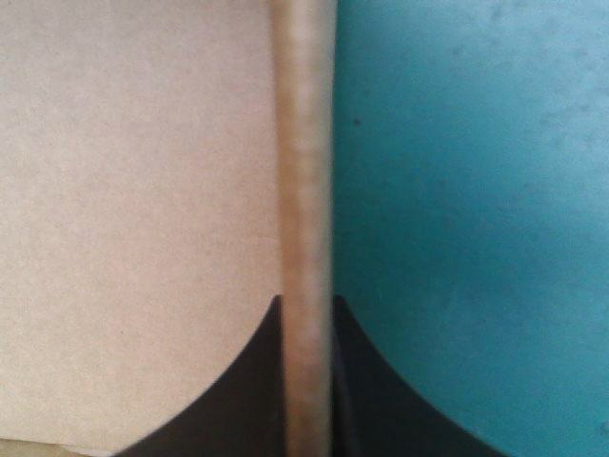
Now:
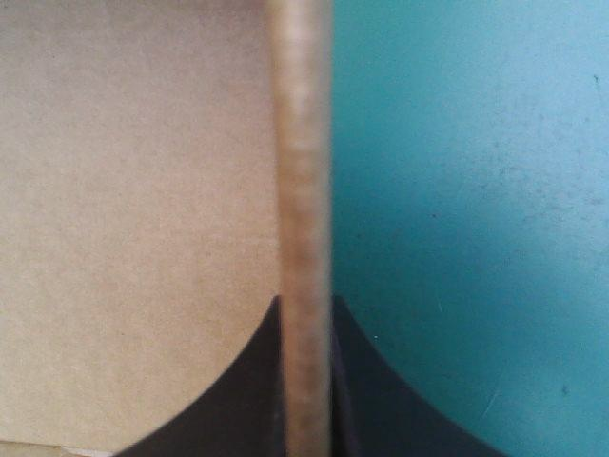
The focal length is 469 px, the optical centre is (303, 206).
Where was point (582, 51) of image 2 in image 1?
out of view
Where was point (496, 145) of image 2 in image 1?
out of view
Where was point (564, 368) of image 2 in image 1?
[604, 395]
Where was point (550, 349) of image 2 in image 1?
[581, 365]
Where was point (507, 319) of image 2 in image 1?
[502, 315]
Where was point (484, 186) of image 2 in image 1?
[460, 51]
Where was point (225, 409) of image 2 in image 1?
on the gripper
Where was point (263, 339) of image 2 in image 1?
on the gripper
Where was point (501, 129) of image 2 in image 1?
out of view
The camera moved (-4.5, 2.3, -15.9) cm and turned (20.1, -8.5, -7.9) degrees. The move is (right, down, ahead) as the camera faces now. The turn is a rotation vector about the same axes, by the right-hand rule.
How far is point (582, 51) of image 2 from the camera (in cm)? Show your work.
Match in image 1: out of view, so can't triangulate
Depth by eye: about 27.0 cm
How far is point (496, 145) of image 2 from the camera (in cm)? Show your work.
Match in image 1: out of view, so can't triangulate
Depth by eye: about 28.5 cm
